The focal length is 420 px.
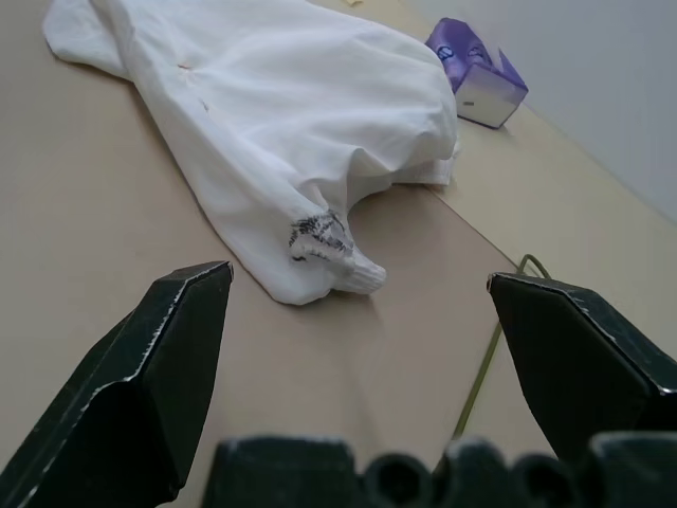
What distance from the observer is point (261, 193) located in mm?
222

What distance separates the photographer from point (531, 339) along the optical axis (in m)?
0.084

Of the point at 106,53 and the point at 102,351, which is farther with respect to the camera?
the point at 106,53

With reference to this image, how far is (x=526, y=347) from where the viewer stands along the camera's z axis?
86mm

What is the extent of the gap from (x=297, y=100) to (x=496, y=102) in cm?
33.4

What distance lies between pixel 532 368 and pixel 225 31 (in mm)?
314

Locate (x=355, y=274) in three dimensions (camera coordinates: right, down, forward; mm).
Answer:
(13, 12, 233)

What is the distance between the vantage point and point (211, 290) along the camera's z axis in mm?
85

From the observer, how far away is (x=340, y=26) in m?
0.296

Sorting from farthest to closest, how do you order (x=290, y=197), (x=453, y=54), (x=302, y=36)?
(x=453, y=54)
(x=302, y=36)
(x=290, y=197)

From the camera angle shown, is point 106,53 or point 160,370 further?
point 106,53

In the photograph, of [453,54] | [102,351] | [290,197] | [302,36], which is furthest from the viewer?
[453,54]

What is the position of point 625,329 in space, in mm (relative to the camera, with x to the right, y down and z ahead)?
(46, 12, 65)

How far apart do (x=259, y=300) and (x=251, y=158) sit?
7.9 cm

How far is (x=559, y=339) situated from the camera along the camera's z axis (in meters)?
0.074

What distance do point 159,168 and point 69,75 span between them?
9.7 cm

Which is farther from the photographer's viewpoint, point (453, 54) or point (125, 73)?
point (453, 54)

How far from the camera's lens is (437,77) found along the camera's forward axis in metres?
0.288

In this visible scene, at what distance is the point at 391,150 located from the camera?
0.265 meters

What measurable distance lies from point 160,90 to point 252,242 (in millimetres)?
122

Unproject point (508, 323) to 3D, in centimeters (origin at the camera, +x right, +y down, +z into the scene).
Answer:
(3.9, 1.6, 9.4)

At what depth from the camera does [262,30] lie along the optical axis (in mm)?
308

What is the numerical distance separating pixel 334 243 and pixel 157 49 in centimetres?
19.0
